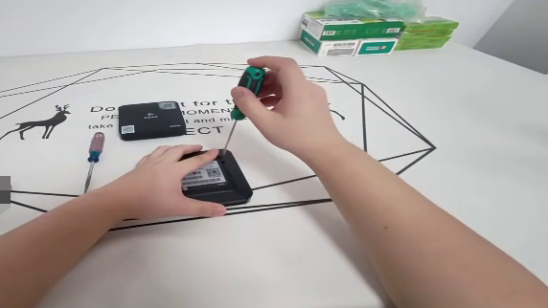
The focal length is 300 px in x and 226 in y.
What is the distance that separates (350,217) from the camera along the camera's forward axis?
326 mm

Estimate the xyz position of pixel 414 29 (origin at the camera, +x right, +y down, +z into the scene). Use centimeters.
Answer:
(31.8, -39.7, 82.7)

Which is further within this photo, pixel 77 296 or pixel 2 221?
pixel 2 221

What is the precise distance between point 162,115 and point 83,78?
0.289 m

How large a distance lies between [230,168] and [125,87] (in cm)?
35.9

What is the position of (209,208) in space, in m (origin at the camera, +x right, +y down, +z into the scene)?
(-0.072, 0.081, 0.343)

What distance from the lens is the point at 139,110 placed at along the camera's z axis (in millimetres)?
466

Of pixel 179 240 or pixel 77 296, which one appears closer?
pixel 77 296

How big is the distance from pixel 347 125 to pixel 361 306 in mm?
334

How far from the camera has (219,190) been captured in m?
0.373

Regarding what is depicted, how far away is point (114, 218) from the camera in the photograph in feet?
0.956

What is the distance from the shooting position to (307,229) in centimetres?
37.7

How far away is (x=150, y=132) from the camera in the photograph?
1.444 ft

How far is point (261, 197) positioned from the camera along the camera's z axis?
0.411 metres

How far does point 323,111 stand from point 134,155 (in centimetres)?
27.0

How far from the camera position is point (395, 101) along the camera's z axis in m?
0.654

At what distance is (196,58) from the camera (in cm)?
72.0

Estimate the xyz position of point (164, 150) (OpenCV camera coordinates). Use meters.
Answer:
(-0.139, -0.004, 0.376)

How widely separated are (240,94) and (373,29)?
618 millimetres

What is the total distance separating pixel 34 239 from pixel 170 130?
273 millimetres
